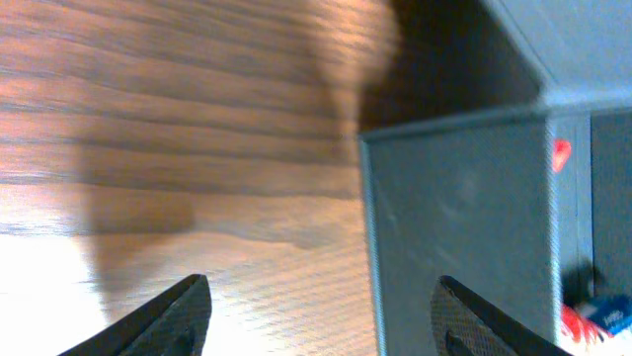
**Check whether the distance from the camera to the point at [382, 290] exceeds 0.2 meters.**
No

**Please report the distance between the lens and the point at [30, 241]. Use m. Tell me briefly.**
The camera sees the point at [30, 241] at a depth of 0.098 meters.

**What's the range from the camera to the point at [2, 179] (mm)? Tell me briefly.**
The camera is separated from the point at [2, 179] by 94 millimeters.

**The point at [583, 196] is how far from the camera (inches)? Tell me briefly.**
The distance between the lens and the point at [583, 196] is 8.3 inches.

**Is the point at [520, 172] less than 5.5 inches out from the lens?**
Yes

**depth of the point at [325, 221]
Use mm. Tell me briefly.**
The distance between the lens and the point at [325, 221] is 143 millimeters.

